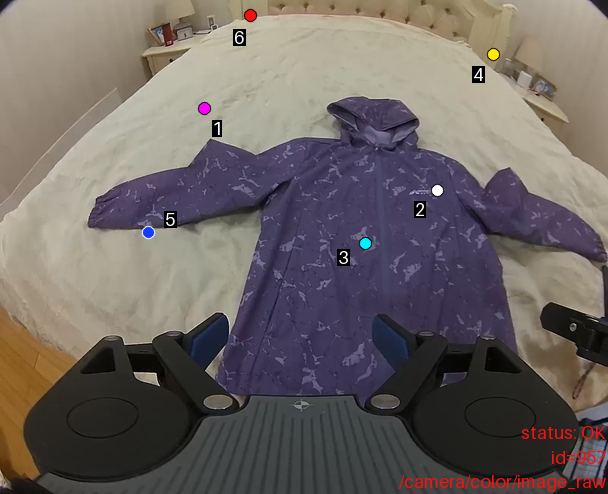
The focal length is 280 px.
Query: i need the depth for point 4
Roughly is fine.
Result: about 120 centimeters
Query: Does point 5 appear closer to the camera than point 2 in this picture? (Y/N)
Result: Y
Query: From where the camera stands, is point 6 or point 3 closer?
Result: point 3
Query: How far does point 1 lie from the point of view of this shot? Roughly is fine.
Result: about 67 centimeters
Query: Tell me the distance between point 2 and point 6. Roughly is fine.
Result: about 164 centimeters
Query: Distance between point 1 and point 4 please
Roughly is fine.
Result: about 185 centimeters
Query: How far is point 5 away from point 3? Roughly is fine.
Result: about 38 centimeters
